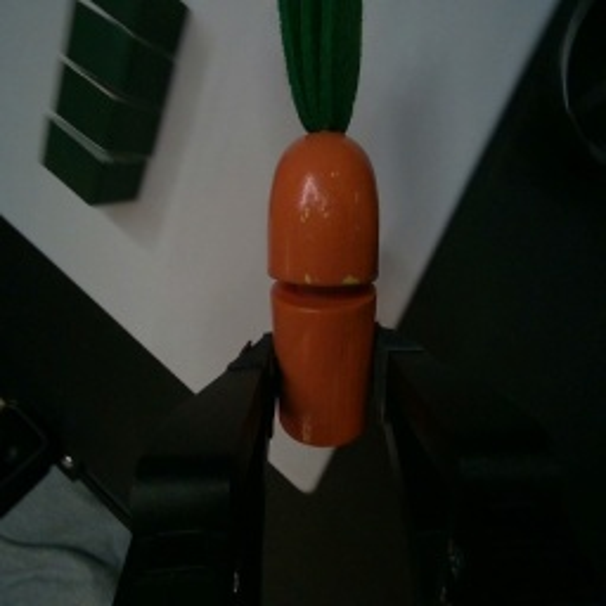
For this image, determine the depth of the surface at (540, 159).
Around 18.0 cm.

Can you measure the surface at (540, 159) to the surface at (545, 22)?
Around 4.6 cm.

Does the surface at (545, 22) or the surface at (245, 20) sit farther from the camera?
The surface at (245, 20).

Let me know the depth of the surface at (493, 185).
Around 18.8 cm.

What's the distance between the surface at (493, 185) and the surface at (533, 117)?
Around 2.9 cm.

